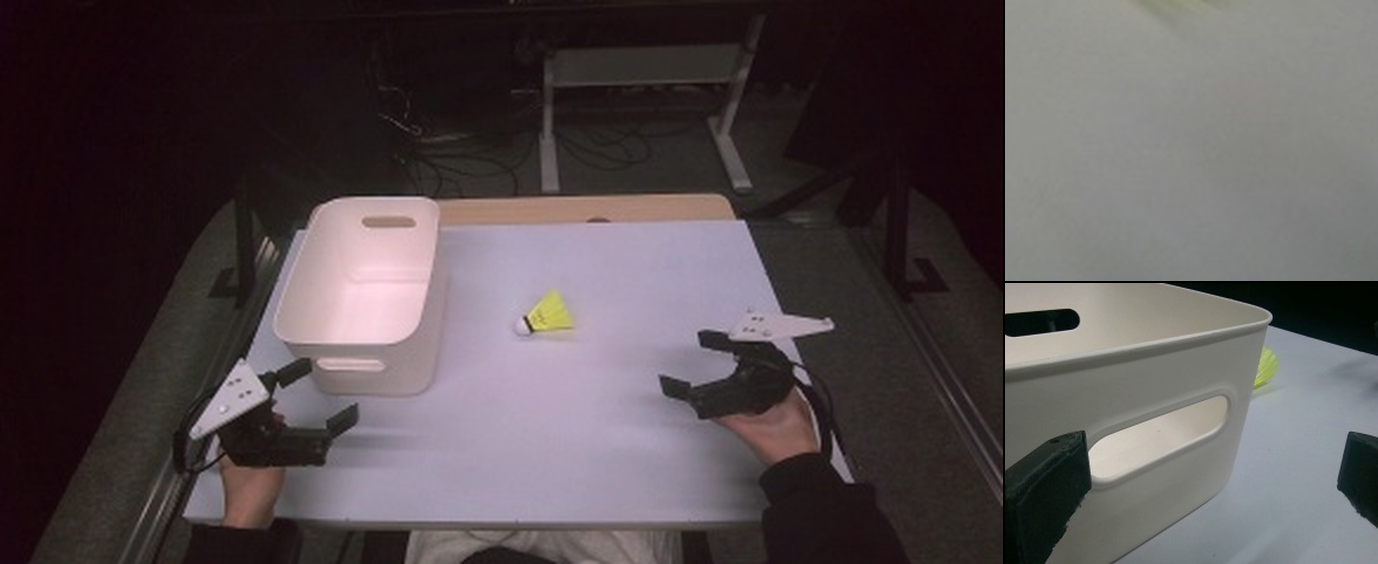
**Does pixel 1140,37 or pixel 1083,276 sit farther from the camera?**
pixel 1140,37

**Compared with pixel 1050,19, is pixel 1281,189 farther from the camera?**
no

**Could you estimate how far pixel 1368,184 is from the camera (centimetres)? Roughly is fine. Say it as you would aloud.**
nineteen centimetres

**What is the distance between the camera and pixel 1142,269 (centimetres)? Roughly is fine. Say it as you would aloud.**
eighteen centimetres

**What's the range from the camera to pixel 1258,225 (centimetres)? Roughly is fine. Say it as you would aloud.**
eighteen centimetres

